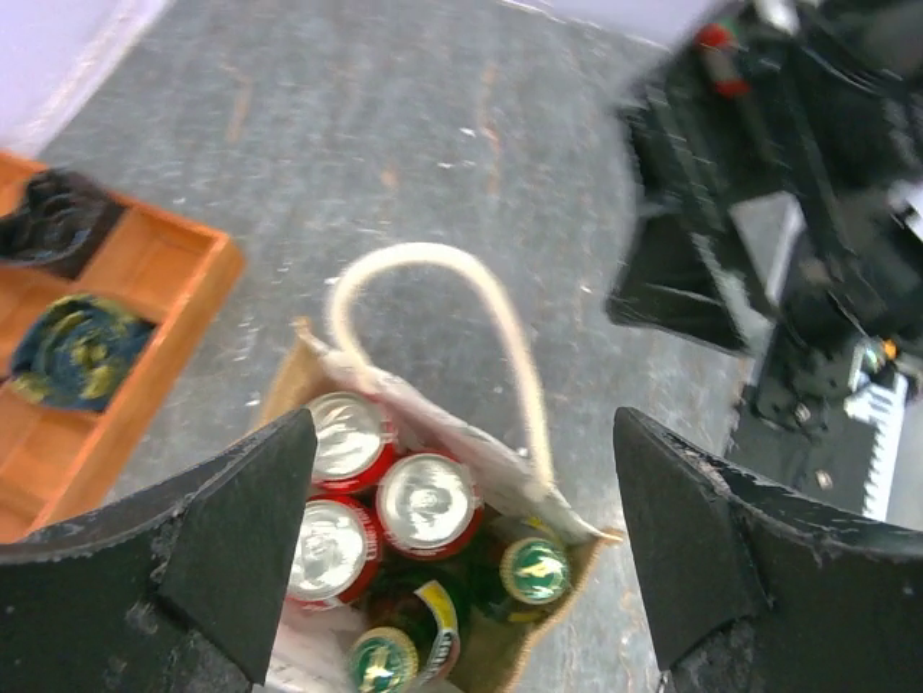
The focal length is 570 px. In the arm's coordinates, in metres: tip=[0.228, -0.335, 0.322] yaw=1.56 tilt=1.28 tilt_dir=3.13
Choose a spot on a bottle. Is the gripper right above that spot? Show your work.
Bottle: at (521, 569)
Going straight down, the gripper lands at: (465, 507)
Offset right in the picture ≈ 0.025 m
Offset up in the picture ≈ -0.036 m
Picture right, in the arm's axes = (cos(yaw), sin(yaw)) = (cos(1.56), sin(1.56)) = (0.011, 1.000)
Picture up, in the arm's axes = (-sin(yaw), cos(yaw)) = (-1.000, 0.011)
Move = offset right × picture right + offset up × picture up = 0.025 × (0.011, 1.000) + (-0.036) × (-1.000, 0.011) = (0.036, 0.025) m
Target = tip + move = (0.228, -0.335) + (0.036, 0.025) = (0.264, -0.310) m
Length of the move = √(0.036² + 0.025²) = 0.044 m
Lined up (within 0.02 m)? 0.044 ≥ 0.02, so no
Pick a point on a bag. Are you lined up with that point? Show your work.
Bag: at (517, 484)
Going straight down, the gripper lands at: (465, 507)
Offset right in the picture ≈ 0.029 m
Offset up in the picture ≈ 0.011 m
Picture right, in the arm's axes = (cos(yaw), sin(yaw)) = (cos(1.56), sin(1.56)) = (0.011, 1.000)
Picture up, in the arm's axes = (-sin(yaw), cos(yaw)) = (-1.000, 0.011)
Move = offset right × picture right + offset up × picture up = 0.029 × (0.011, 1.000) + 0.011 × (-1.000, 0.011) = (-0.011, 0.029) m
Target = tip + move = (0.228, -0.335) + (-0.011, 0.029) = (0.217, -0.306) m
Length of the move = √((-0.011)² + 0.029²) = 0.031 m
Lined up (within 0.02 m)? 0.031 ≥ 0.02, so no
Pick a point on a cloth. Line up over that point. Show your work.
Cloth: at (78, 352)
Going straight down, the gripper lands at: (465, 507)
Offset right in the picture ≈ -0.305 m
Offset up in the picture ≈ 0.128 m
Picture right, in the arm's axes = (cos(yaw), sin(yaw)) = (cos(1.56), sin(1.56)) = (0.011, 1.000)
Picture up, in the arm's axes = (-sin(yaw), cos(yaw)) = (-1.000, 0.011)
Move = offset right × picture right + offset up × picture up = -0.305 × (0.011, 1.000) + 0.128 × (-1.000, 0.011) = (-0.131, -0.304) m
Target = tip + move = (0.228, -0.335) + (-0.131, -0.304) = (0.097, -0.639) m
Length of the move = √((-0.131)² + (-0.304)²) = 0.331 m
Lined up before the move (within 0.02 m)? 0.331 ≥ 0.02, so no
